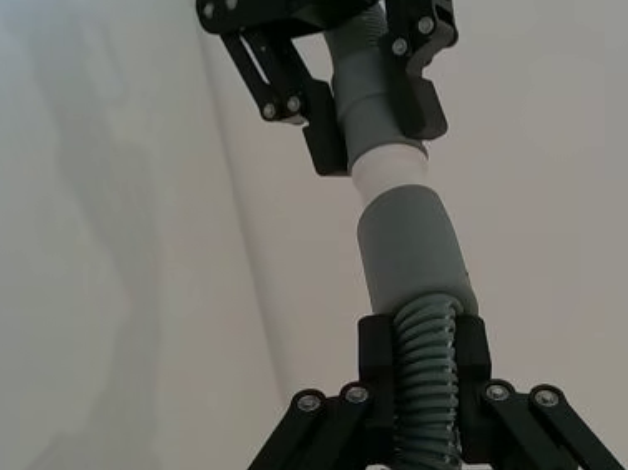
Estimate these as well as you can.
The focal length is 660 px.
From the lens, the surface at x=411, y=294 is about 16.9 cm away.
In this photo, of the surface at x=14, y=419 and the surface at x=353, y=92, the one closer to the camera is the surface at x=353, y=92.
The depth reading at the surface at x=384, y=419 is 15.1 cm.
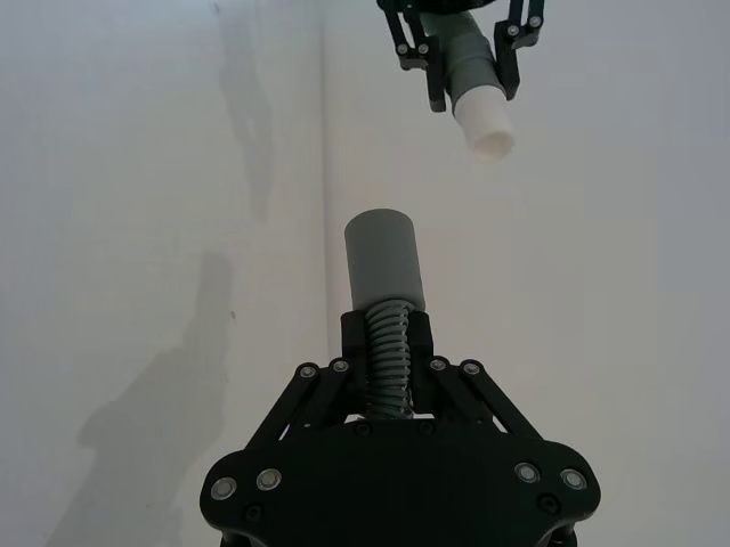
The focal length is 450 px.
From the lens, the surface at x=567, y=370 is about 47.4 cm away.
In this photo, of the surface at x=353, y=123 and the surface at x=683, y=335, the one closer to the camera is the surface at x=683, y=335.
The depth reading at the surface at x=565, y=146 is 55.6 cm.
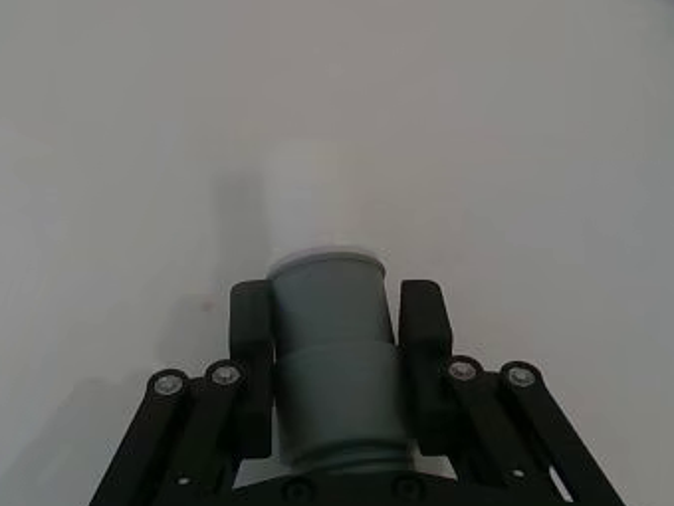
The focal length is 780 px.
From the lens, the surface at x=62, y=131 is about 20.5 cm away.
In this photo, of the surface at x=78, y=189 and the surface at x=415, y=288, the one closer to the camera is the surface at x=415, y=288.
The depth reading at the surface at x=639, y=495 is 15.5 cm.
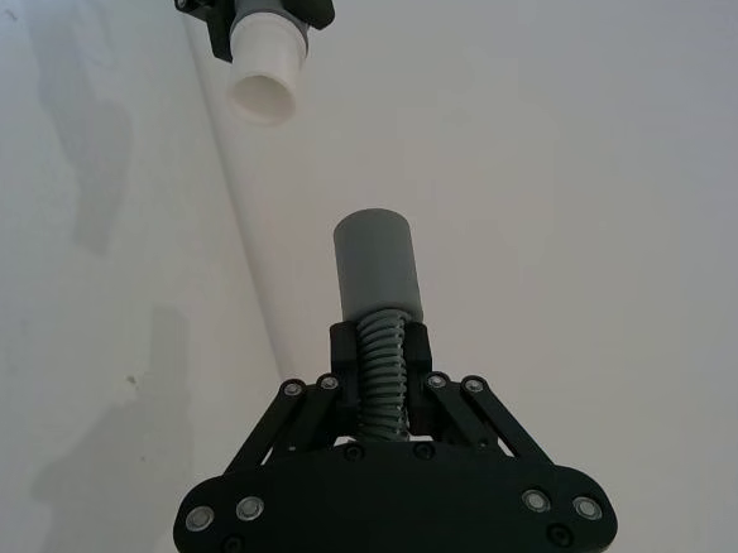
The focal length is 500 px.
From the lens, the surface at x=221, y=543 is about 9.7 cm away.
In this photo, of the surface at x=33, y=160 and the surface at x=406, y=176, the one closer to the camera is the surface at x=33, y=160.
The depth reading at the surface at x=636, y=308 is 45.4 cm.
